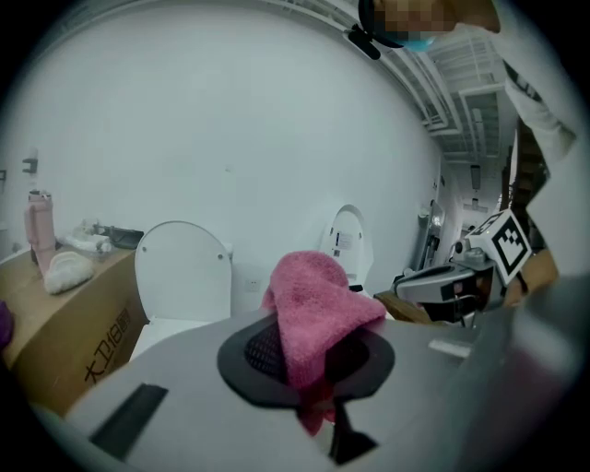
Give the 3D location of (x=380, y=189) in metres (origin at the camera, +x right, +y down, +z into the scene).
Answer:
(0.697, -0.366, 1.006)

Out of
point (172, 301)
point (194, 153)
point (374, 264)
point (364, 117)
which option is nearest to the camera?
point (172, 301)

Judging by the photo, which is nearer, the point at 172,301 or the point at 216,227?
the point at 172,301

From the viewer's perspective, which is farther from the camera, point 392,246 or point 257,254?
point 392,246

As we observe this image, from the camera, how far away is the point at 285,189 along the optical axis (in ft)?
2.357

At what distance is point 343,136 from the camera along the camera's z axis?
776 millimetres

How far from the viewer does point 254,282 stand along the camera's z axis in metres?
0.766

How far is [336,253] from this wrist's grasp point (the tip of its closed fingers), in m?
0.745

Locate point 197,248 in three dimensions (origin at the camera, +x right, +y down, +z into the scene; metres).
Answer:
(-0.321, 0.048, 0.405)

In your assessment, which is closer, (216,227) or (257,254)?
(216,227)

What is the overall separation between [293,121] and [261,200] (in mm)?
482

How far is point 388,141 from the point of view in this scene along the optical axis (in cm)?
94.8

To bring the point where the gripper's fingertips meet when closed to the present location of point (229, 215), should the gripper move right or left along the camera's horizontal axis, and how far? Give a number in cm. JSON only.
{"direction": "left", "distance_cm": 32.8}

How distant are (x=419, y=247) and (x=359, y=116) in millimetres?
1784

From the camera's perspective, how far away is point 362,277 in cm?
87.9

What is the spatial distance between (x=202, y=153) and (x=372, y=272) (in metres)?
1.548

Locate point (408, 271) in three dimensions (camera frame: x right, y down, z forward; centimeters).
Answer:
(144.2, 47.5, 144.4)

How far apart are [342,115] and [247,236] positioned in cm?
98.5

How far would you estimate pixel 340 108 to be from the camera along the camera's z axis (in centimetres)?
72.1

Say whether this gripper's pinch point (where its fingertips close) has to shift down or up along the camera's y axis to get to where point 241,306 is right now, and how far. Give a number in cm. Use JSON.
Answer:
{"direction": "down", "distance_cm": 39.3}

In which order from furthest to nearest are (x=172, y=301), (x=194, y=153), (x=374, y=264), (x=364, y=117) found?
1. (x=374, y=264)
2. (x=364, y=117)
3. (x=194, y=153)
4. (x=172, y=301)

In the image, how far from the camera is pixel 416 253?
1.561m

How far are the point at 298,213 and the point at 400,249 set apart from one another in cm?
133.7

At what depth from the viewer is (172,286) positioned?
0.380 m

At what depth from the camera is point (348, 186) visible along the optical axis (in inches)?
34.46

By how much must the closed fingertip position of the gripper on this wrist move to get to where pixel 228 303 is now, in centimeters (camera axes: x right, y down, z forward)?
(-26.3, 21.4, 36.0)

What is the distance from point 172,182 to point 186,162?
0.110 m
